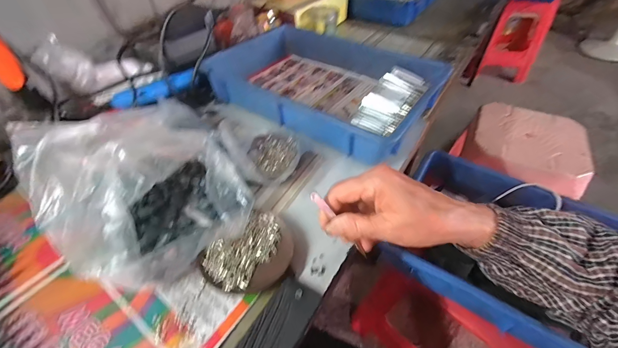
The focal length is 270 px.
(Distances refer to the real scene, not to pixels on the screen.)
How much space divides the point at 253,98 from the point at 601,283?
21.66 inches

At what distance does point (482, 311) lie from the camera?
0.42 metres

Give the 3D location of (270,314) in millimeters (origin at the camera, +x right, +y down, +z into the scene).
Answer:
(-41, 150, 291)

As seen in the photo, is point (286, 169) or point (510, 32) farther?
point (510, 32)

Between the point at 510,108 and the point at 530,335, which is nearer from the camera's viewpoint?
the point at 530,335

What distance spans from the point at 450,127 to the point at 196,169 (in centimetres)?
185.8

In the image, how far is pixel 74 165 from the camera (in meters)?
0.36

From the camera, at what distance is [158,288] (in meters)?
0.32

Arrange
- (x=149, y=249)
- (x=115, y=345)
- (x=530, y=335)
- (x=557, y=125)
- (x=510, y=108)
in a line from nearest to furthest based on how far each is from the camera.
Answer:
(x=115, y=345)
(x=149, y=249)
(x=530, y=335)
(x=557, y=125)
(x=510, y=108)

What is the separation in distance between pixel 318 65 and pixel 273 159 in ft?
1.22

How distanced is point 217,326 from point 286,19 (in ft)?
2.38

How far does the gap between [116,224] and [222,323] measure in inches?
7.17

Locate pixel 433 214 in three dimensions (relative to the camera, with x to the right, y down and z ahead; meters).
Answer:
(0.100, 0.032, 0.220)

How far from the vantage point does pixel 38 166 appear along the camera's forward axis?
0.34 m

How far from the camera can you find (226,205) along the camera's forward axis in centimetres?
36.7

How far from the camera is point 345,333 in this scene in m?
0.87

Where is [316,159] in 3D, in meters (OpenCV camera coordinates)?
(0.013, -0.024, 0.471)

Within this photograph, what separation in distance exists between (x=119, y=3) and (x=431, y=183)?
2.454 feet

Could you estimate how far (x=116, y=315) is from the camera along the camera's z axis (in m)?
0.30

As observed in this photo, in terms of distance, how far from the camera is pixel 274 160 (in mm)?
454

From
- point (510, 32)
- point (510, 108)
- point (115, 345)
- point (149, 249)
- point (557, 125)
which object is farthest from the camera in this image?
point (510, 32)

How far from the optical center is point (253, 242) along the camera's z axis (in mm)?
348

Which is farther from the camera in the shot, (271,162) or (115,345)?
(271,162)
